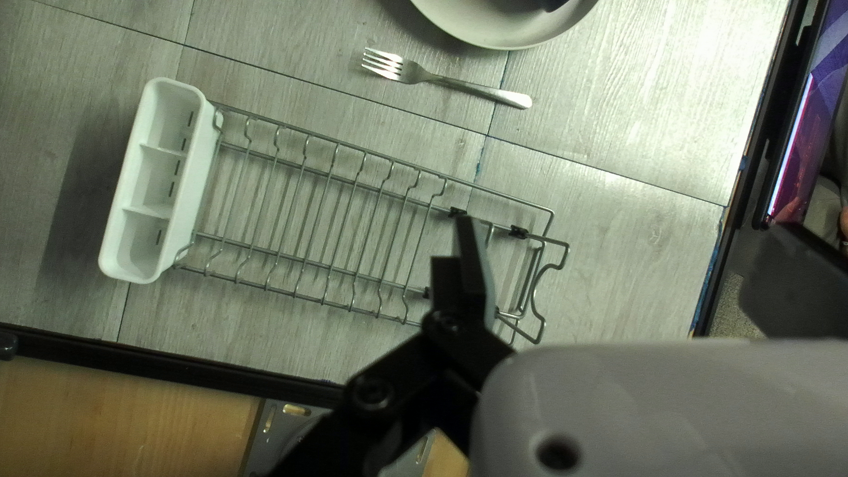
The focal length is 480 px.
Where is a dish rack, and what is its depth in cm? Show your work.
Location: (263, 206)
Edge pixels: (121, 173), (537, 283)
Size in the image = sqrt((537 - 121)^2 + (283 - 173)^2) = 430 px
Physical size ≈ 40.5 cm
Distance from the camera = focal length * physical size / size in the image = 480 * 40.5 / 430 = 45.2 cm
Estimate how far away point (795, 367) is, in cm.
7.6
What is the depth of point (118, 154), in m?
0.448
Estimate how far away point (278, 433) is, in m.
0.501
